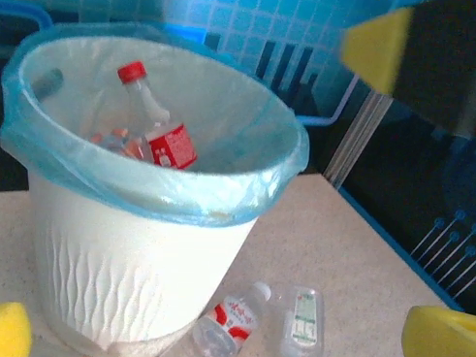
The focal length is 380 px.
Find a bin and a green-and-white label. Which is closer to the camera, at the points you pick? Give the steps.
Bin: pixel (139, 240), depth ~ 29.1 cm
Green-and-white label: pixel (304, 317), depth ~ 49.2 cm
Compare the depths: 29.1 < 49.2
Answer: bin
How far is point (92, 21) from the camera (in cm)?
50.0
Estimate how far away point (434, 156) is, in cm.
73.1
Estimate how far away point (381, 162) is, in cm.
83.5
